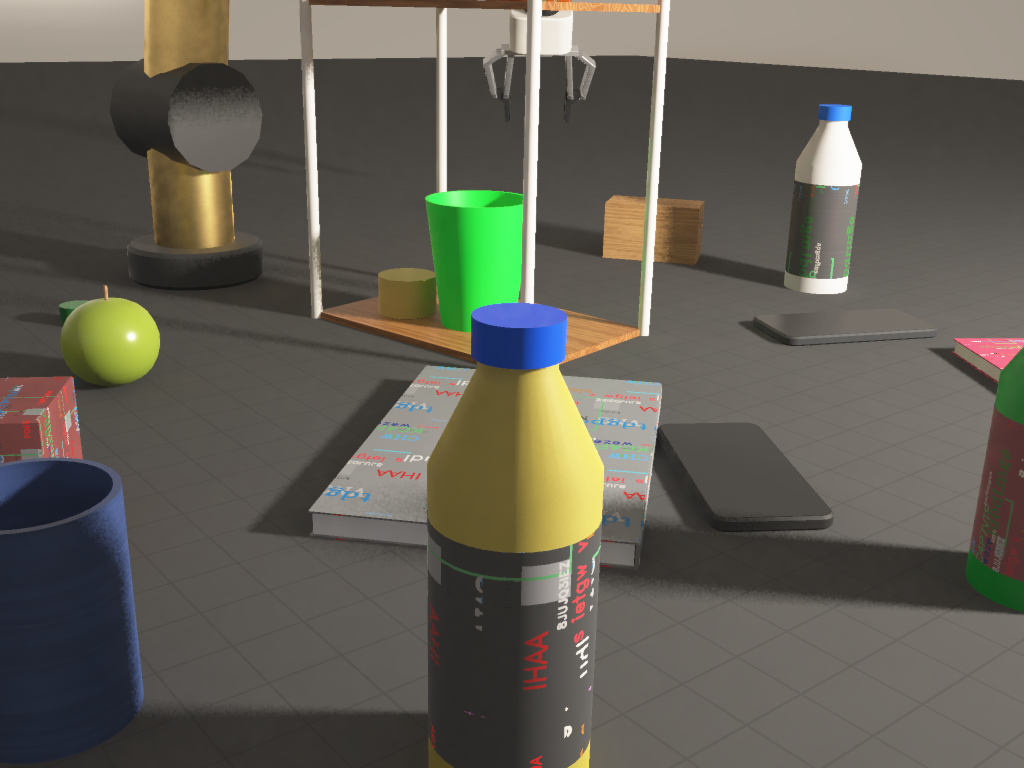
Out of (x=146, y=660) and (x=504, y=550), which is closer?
(x=504, y=550)

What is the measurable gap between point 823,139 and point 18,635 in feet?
2.86

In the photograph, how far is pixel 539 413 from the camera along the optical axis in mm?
335

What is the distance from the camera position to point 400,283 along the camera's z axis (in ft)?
3.02

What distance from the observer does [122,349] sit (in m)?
0.74

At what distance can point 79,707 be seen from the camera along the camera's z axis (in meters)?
0.39

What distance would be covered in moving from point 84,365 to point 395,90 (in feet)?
9.67

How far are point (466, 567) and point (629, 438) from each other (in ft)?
1.08

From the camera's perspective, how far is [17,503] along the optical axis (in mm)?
420

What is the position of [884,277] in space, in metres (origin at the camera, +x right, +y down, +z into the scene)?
(0.390, -0.111, 1.144)

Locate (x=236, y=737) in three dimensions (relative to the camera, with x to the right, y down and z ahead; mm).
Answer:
(-102, 131, 406)

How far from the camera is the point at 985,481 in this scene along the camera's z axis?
51.2 centimetres

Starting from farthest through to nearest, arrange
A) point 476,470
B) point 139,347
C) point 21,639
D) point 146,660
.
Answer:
point 139,347 → point 146,660 → point 21,639 → point 476,470

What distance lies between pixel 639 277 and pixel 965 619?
0.67 meters

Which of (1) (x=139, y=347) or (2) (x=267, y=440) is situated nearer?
(2) (x=267, y=440)

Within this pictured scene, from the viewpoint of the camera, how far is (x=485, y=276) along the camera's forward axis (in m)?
0.88

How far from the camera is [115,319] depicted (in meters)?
0.74
